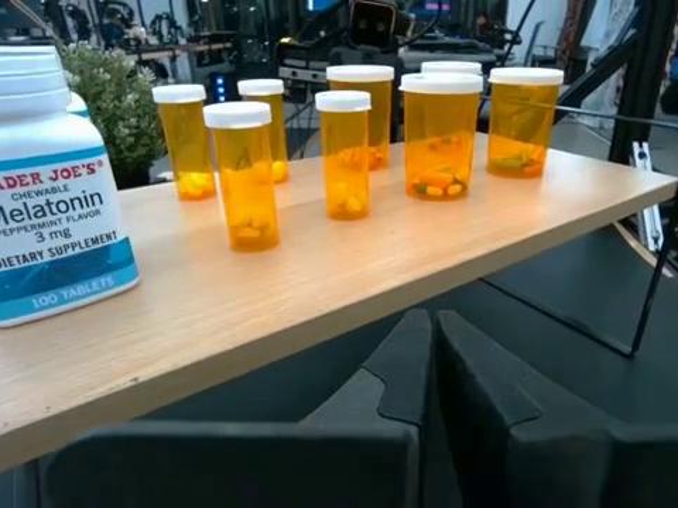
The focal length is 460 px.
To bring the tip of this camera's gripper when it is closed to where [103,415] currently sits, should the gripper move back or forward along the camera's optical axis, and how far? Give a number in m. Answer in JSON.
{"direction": "forward", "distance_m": 0.028}

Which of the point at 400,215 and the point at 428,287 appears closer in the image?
the point at 428,287

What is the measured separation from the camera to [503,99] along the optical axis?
28.5cm

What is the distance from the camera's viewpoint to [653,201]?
277 millimetres

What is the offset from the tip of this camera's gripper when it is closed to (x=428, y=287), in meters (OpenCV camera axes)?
(0.016, -0.006, 0.082)

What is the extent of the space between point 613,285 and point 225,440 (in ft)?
1.65

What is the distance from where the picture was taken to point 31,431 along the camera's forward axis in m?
0.13

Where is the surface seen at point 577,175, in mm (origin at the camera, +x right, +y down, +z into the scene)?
(167, -55, 305)

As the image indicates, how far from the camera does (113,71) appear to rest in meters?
0.54

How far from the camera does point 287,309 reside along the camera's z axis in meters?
0.17

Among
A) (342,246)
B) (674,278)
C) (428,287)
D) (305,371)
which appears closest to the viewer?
(428,287)

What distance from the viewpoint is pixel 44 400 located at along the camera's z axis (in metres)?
0.13

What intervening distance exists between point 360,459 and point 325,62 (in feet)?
1.57

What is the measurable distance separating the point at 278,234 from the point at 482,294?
28.9cm

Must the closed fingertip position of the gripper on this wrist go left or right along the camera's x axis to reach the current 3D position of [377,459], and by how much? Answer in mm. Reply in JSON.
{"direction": "left", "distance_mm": 19}

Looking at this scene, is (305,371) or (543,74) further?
(305,371)

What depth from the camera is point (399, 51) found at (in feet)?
1.58

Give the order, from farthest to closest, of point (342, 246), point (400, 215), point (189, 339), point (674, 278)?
point (674, 278) > point (400, 215) > point (342, 246) > point (189, 339)

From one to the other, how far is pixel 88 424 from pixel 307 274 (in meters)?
0.09

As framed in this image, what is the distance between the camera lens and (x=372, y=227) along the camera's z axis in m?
0.23

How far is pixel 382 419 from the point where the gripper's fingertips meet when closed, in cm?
5.1

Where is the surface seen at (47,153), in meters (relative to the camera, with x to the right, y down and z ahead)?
(-0.091, -0.032, 0.153)

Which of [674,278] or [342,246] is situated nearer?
[342,246]

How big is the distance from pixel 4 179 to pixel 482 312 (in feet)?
1.20

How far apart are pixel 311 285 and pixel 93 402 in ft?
0.27

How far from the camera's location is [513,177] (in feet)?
0.99

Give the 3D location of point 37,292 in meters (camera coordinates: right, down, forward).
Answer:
(-0.101, 0.013, 0.164)
